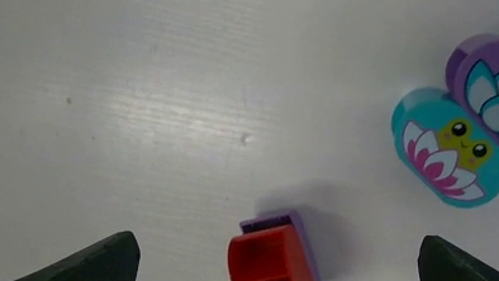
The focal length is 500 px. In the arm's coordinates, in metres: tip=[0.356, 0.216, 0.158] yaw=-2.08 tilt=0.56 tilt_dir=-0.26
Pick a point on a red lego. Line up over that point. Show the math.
Red lego: at (274, 280)
Spot straight below the gripper: (324, 134)
Gap right in the picture ≈ -0.019 m
Gap up in the picture ≈ -0.064 m
Picture right, in the arm's axes = (cos(yaw), sin(yaw)) = (cos(-2.08), sin(-2.08)) = (-0.487, -0.873)
Picture up, in the arm's axes = (-sin(yaw), cos(yaw)) = (0.873, -0.487)
Move = gap right × picture right + gap up × picture up = -0.019 × (-0.487, -0.873) + (-0.064) × (0.873, -0.487) = (-0.047, 0.048) m
Goal = tip + move = (0.356, 0.216) + (-0.047, 0.048) = (0.309, 0.264) m
Length of the move = √((-0.047)² + 0.048²) = 0.067 m
Lined up already (within 0.02 m)? 0.067 ≥ 0.02, so no
